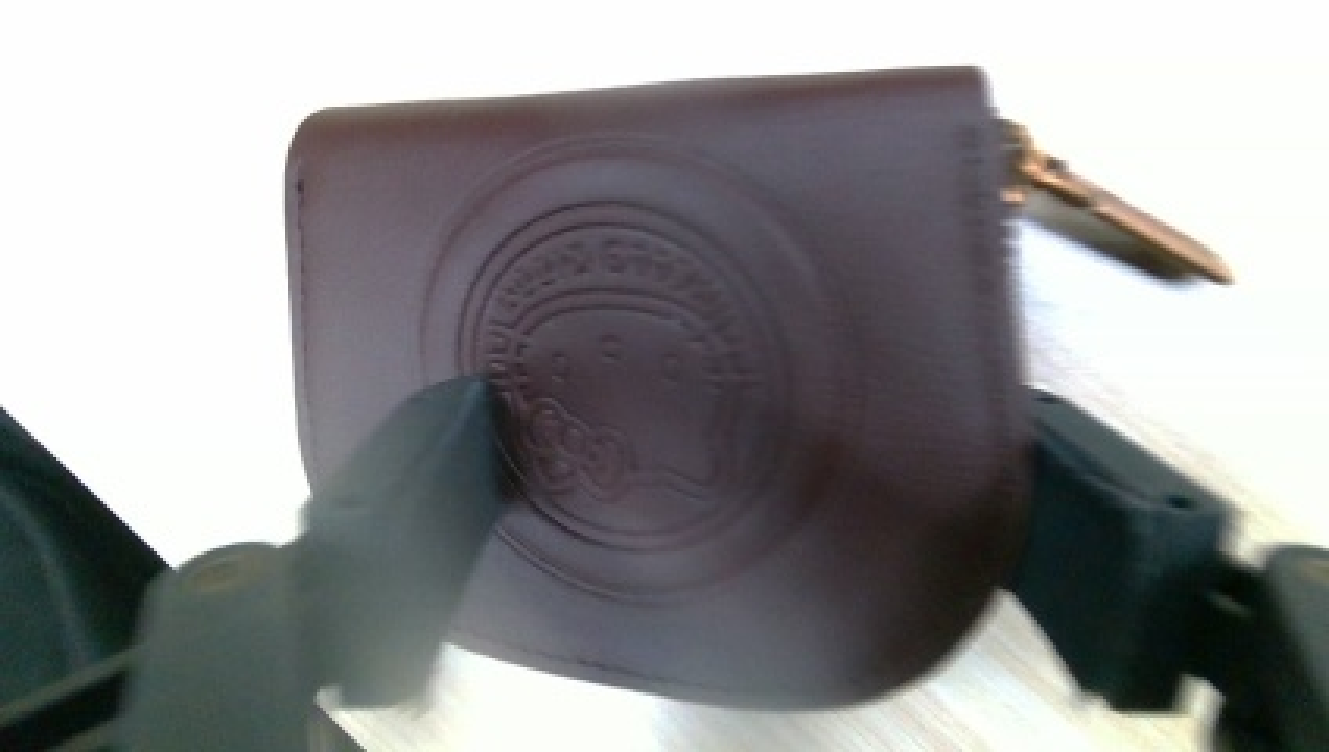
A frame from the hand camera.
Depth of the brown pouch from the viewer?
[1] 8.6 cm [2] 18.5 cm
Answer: 1
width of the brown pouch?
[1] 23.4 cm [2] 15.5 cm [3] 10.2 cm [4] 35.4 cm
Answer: 3
